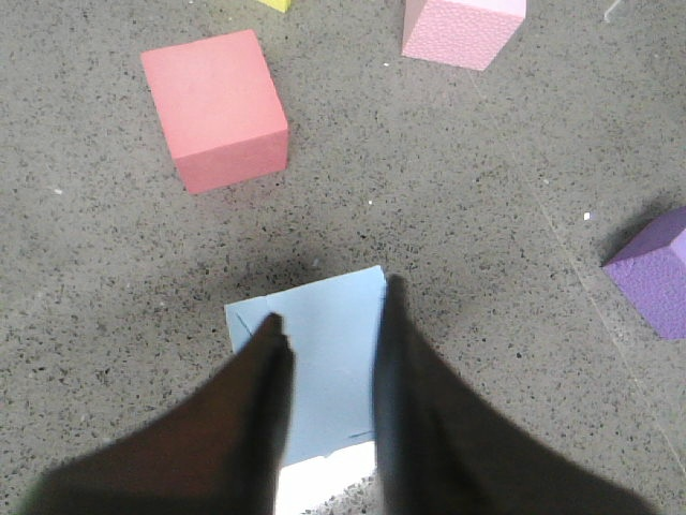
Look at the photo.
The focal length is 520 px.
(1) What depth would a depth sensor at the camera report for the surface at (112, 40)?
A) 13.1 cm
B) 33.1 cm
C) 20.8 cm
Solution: B)
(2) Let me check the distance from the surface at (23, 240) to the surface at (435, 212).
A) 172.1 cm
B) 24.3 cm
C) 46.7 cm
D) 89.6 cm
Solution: B)
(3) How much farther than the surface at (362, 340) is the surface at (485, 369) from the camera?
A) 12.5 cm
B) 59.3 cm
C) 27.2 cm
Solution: A)
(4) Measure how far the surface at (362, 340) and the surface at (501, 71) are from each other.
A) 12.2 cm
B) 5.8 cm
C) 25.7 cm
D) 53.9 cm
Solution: C)
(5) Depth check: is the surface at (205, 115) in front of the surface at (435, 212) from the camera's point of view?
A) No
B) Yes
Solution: B)
